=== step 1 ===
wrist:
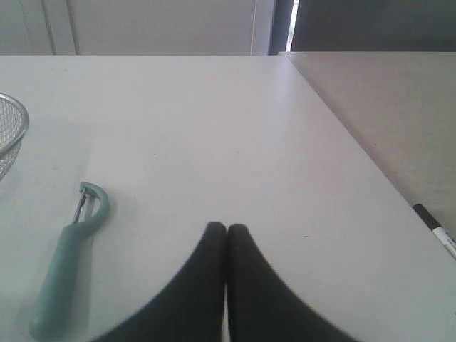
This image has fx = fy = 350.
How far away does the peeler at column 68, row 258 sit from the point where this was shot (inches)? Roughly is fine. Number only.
11

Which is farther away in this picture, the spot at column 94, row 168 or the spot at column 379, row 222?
spot at column 94, row 168

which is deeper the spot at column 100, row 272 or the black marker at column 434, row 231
black marker at column 434, row 231

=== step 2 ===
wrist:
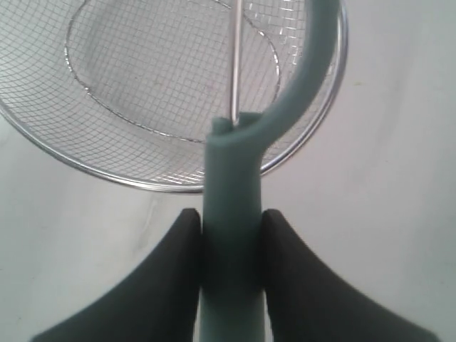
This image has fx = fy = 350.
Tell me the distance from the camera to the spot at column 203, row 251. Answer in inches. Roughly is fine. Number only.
4

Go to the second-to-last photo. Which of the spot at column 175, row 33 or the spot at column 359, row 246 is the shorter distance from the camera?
spot at column 359, row 246

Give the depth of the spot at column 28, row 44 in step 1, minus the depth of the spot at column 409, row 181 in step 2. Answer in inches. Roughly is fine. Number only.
22

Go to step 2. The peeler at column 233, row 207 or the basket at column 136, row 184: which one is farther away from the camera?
basket

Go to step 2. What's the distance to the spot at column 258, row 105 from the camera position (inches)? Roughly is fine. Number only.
11

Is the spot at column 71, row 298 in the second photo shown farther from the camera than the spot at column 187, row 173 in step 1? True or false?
false

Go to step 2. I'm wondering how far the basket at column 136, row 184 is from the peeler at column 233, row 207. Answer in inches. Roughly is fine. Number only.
6

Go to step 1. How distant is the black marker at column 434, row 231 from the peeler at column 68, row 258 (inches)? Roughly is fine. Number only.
12

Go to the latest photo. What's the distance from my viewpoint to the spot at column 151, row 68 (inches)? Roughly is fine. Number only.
12

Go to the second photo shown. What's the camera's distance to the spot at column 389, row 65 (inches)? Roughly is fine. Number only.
10

